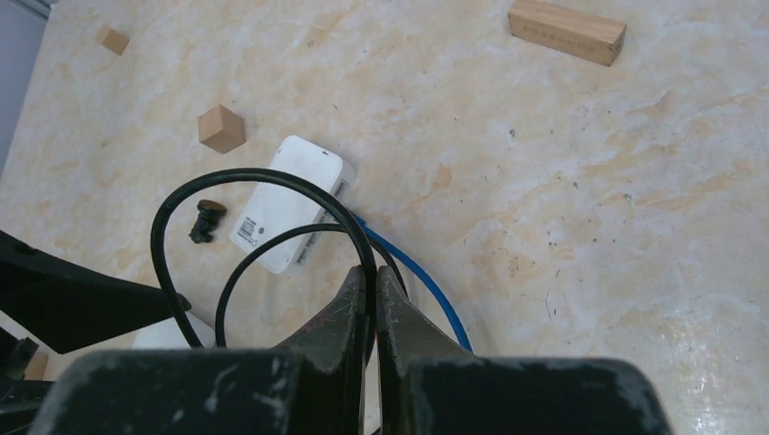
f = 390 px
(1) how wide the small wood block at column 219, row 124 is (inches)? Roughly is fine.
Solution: 2 in.
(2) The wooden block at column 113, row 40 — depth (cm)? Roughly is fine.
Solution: 52 cm.
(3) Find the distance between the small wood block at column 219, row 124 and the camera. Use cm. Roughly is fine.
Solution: 36 cm.
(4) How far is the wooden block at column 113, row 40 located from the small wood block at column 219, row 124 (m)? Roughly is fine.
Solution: 0.30 m.
